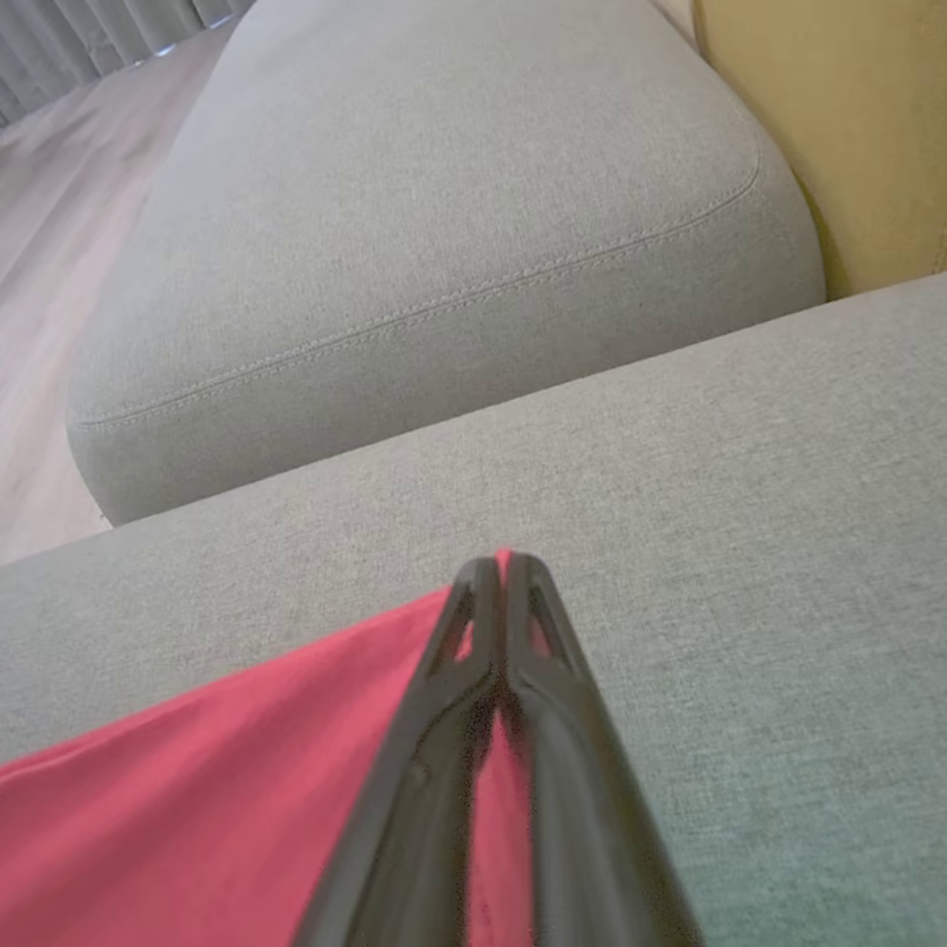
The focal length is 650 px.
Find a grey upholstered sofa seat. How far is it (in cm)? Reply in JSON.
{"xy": [474, 208], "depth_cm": 41.4}
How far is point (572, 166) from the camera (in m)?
0.414
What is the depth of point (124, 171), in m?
1.938
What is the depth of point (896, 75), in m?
0.315
